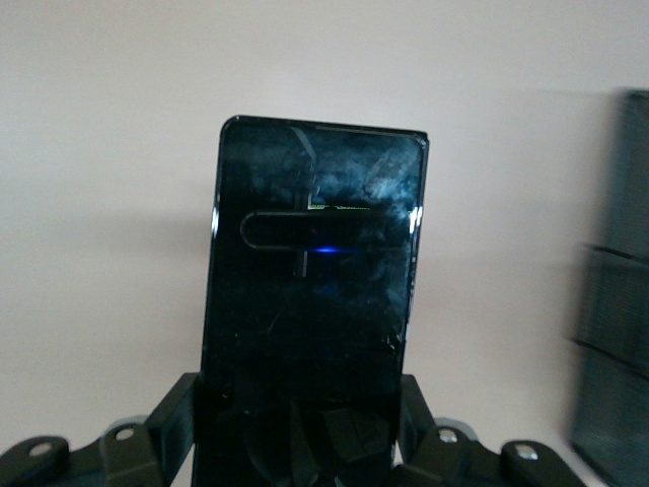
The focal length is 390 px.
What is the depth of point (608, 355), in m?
0.333
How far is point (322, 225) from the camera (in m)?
0.131
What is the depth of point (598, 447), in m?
0.348
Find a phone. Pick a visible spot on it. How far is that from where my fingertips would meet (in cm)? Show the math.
Where the fingertips would meet: pixel (301, 388), depth ≈ 16.4 cm
Phone: pixel (318, 202), depth ≈ 13.0 cm
Forward = object depth - fingertip depth = 13.0 - 16.4 = -3.4 cm
Right of the fingertips ≈ 0.8 cm
Down from the fingertips ≈ -7.4 cm
Straight-line distance = √(forward² + right² + down²) = √((-3.4)² + 0.8² + (-7.4)²) = 8.2 cm
